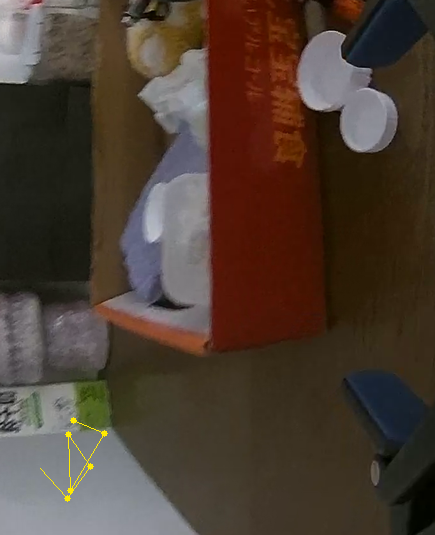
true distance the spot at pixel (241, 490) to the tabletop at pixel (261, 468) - 4.2 cm
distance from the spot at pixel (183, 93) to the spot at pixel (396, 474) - 30.4 cm
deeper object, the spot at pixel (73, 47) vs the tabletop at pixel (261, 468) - the spot at pixel (73, 47)
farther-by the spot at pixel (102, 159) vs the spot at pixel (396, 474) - 32.7 cm
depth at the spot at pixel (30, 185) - 56.6 cm
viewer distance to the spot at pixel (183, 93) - 33.0 cm
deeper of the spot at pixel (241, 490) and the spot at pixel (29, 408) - the spot at pixel (29, 408)
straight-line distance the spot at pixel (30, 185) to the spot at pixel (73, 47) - 19.6 cm
